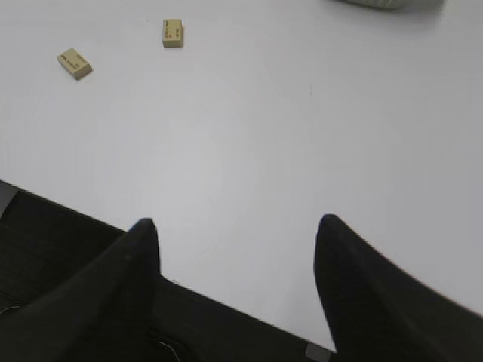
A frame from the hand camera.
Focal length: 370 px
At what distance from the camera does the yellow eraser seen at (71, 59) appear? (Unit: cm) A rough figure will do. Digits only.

40

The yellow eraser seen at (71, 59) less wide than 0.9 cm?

No

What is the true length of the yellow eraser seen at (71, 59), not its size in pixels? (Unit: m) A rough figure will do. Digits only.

0.03

